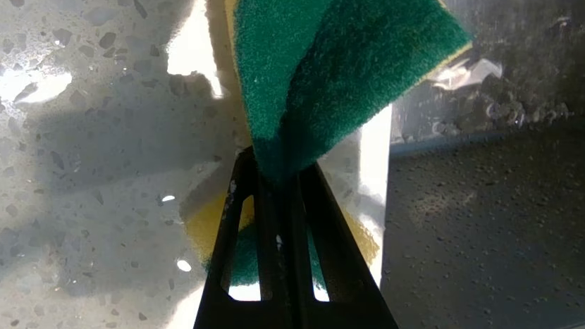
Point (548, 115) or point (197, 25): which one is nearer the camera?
Point (197, 25).
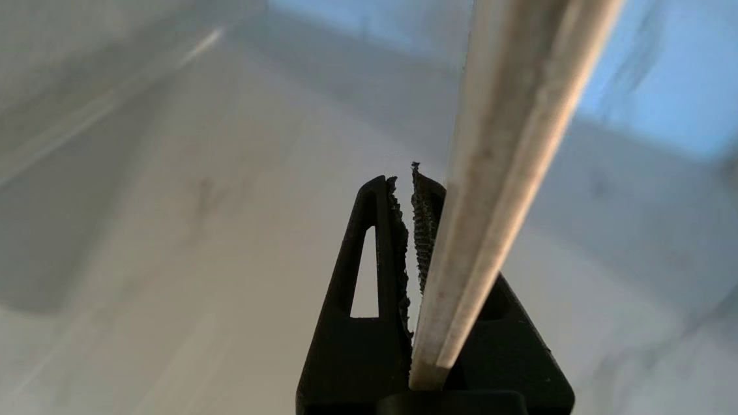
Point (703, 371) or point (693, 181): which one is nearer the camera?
Point (703, 371).
